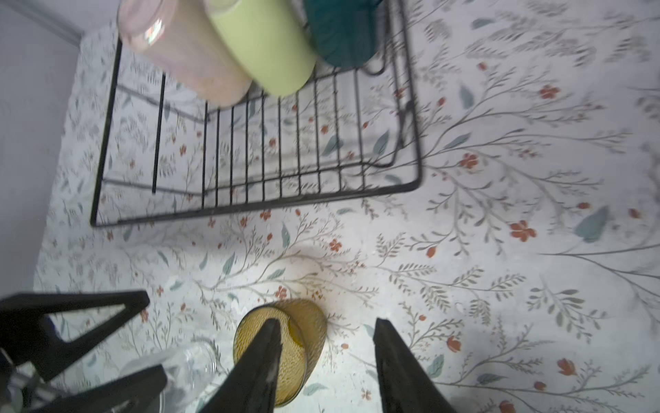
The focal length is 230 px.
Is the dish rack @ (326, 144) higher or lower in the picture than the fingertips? higher
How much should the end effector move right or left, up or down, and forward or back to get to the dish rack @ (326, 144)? right 0.1 inches, up 0.6 inches, forward 9.0 inches
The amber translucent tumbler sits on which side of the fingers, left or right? left
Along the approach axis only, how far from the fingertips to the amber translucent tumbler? about 2.8 inches
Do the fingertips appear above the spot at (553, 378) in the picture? yes
